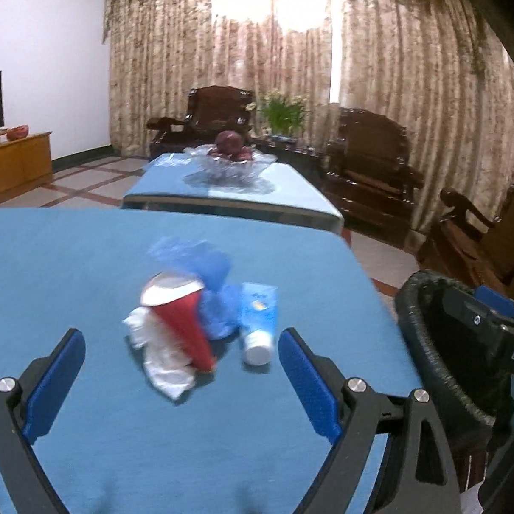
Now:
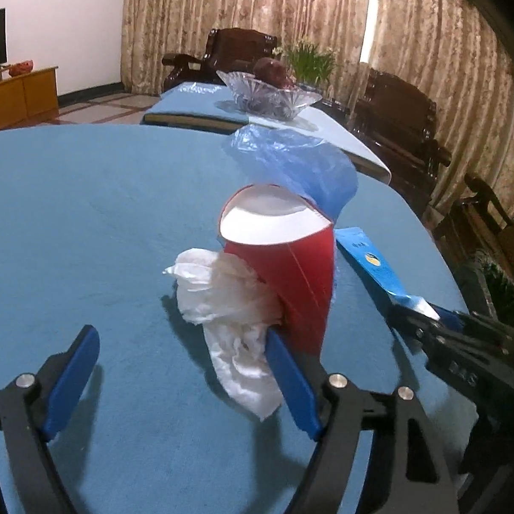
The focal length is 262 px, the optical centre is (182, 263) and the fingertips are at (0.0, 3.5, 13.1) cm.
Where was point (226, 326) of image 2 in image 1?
[150, 348]
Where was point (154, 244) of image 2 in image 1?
[120, 307]
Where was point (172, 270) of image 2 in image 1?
[127, 320]
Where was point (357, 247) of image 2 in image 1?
[254, 297]
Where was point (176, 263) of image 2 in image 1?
[129, 316]
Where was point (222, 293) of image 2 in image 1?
[147, 333]
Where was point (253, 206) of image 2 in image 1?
[162, 284]
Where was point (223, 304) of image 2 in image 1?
[147, 338]
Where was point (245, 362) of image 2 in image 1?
[164, 368]
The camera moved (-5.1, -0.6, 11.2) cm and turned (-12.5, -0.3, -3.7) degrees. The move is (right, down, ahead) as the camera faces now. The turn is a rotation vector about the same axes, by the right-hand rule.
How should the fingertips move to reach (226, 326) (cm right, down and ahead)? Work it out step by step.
Same point in image 1: (150, 348)
Lens distortion: small
Without the rotation = (150, 348) rotated by (12.5, 0.3, 3.7) degrees = (149, 286)
Parallax in x = 149 - 226 = -77 px
Pixels from centre = 149 - 182 = -33 px
Depth = (focal length * move right - pixels from centre * move ahead) / parallax = (262 * (-5.1) - (-33) * 11.2) / (-77) = (-1336.2 - (-369.6)) / (-77) = -966.6 / (-77) = 12.6 cm
Right of the camera ≈ 2.2 cm
Down from the camera ≈ 3.2 cm
From the fingertips = (right, down, depth) - fingertips = (2.2, 3.2, 12.6) - (0.0, 3.5, 13.1) = (2.2, -0.3, -0.5) cm
Between the fingers? maybe
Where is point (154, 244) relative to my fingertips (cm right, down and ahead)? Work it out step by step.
Same point in image 1: (120, 307)
Lens distortion: small
Without the rotation = (120, 307) rotated by (12.5, 0.3, 3.7) degrees = (121, 245)
Parallax in x = 121 - 154 = -33 px
Pixels from centre = 121 - 182 = -61 px
Depth = (focal length * move right - pixels from centre * move ahead) / parallax = (262 * (-5.1) - (-61) * 11.2) / (-33) = (-1336.2 - (-683.2)) / (-33) = -653 / (-33) = 19.8 cm
Right of the camera = (x - centre x) * depth / focal length = (154 - 182) * 19.8 / 262 = -2.1 cm
Down from the camera = (y - centre y) * depth / focal length = (244 - 263) * 19.8 / 262 = -1.4 cm
From the fingertips = (right, down, depth) - fingertips = (-2.1, -1.4, 19.8) - (0.0, 3.5, 13.1) = (-2.1, -4.9, 6.7) cm
Between the fingers? no
